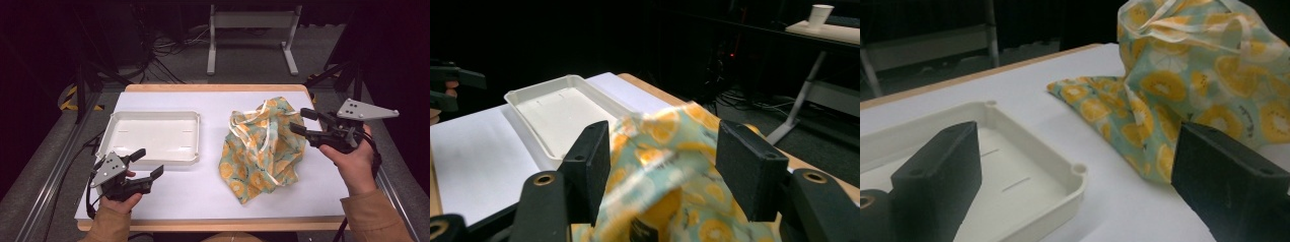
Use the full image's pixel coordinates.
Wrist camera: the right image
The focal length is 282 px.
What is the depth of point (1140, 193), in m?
0.30
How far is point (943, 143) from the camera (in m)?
0.09
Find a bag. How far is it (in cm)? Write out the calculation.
Pixel: (1205, 90)
Opposite edges: (1116, 19), (1256, 148)
Apparent size = √((1256 - 1116)² + (148 - 19)²) = 190 px
Physical size ≈ 20.0 cm
Depth = focal length · physical size / apparent size = 282 · 20.0 / 190 = 29.7 cm
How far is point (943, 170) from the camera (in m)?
0.08
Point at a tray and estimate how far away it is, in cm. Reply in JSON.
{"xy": [1079, 170], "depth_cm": 27.4}
